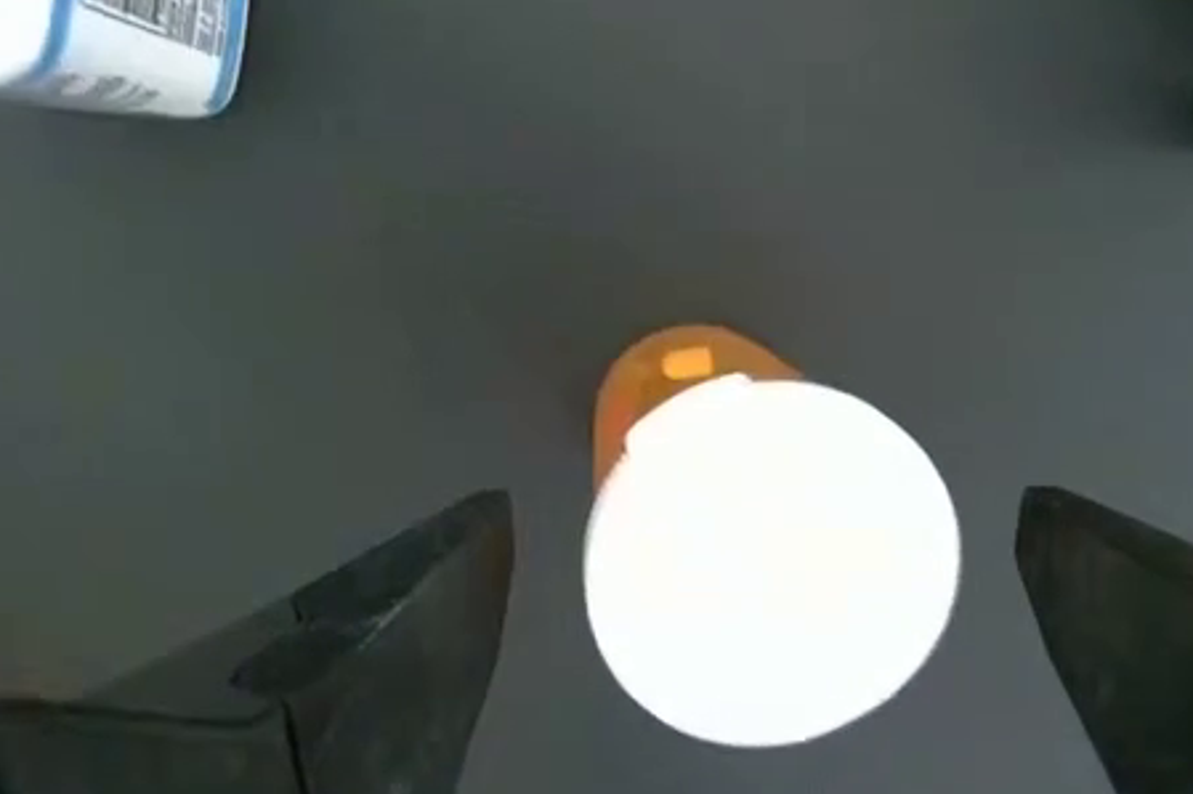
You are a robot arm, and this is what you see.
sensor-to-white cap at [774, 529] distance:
3.8 in
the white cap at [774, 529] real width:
1.7 in
